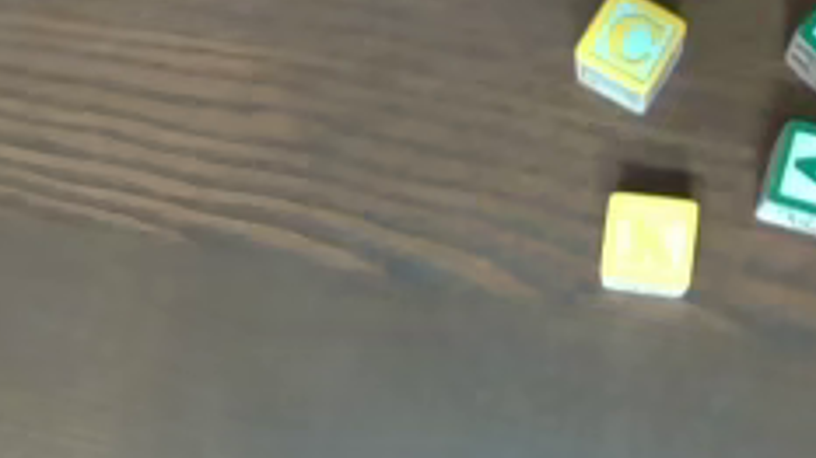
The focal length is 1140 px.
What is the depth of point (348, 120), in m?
0.44
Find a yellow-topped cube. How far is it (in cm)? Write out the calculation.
Location: (635, 36)
Edges: (605, 96), (652, 3)
Span in pixels = √((652 − 605)² + (96 − 3)²) = 104 px
True span ≈ 3.6 cm
Distance from the camera = focal length × true span ÷ span in pixels = 1140 × 3.6 ÷ 104 = 39.5 cm
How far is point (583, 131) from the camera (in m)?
0.43
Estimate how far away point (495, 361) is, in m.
0.42
